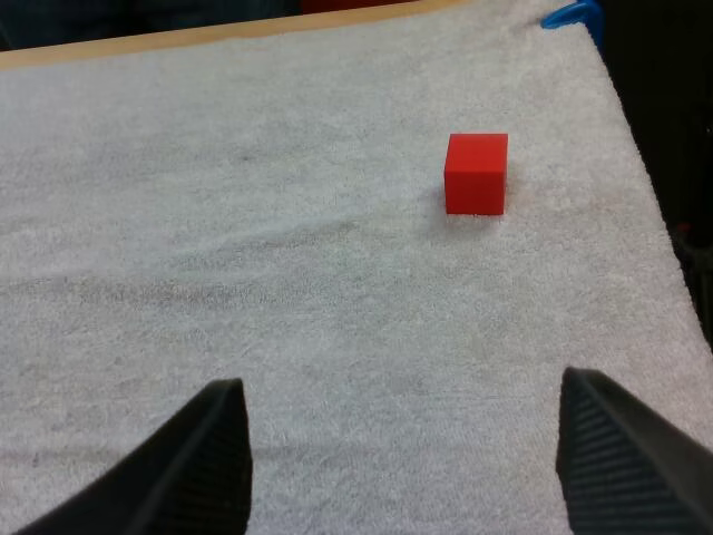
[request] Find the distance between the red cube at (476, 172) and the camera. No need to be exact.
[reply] 43 centimeters
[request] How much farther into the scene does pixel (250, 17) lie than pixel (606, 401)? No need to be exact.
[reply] 65 centimeters
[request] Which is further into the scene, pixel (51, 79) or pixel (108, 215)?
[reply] pixel (51, 79)
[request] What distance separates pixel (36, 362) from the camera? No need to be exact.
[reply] 42 centimeters
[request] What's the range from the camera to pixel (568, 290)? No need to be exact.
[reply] 40 centimeters
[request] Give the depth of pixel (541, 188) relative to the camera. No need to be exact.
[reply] 46 centimeters
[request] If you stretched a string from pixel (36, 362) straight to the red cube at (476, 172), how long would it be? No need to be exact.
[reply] 30 centimeters
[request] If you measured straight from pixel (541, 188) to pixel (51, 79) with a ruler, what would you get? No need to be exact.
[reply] 48 centimeters
